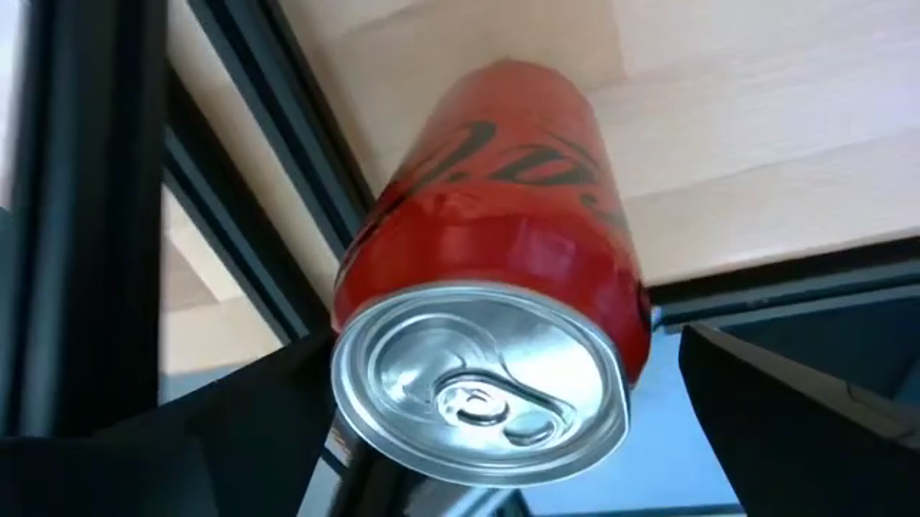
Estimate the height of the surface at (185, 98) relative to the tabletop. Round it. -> It's 0 inches up.
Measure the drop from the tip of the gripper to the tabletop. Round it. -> I'd estimate 4 inches.
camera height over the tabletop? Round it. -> The camera is at 7 inches.
